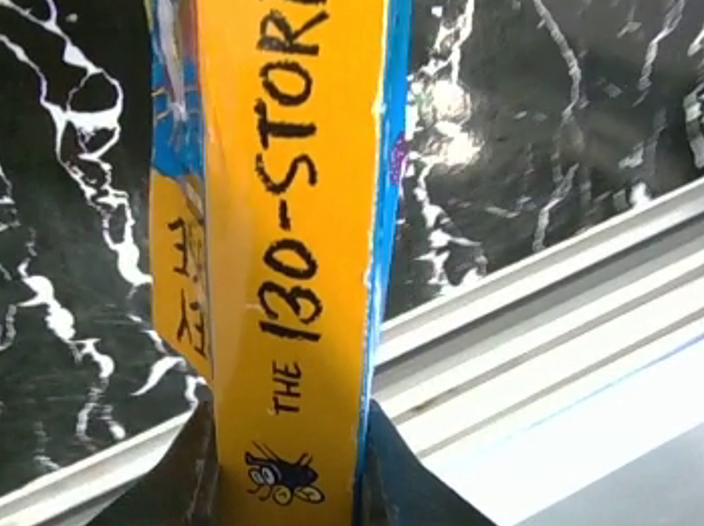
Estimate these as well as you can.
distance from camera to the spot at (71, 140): 10.5 in
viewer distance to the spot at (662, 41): 14.4 in
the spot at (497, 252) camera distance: 14.6 in
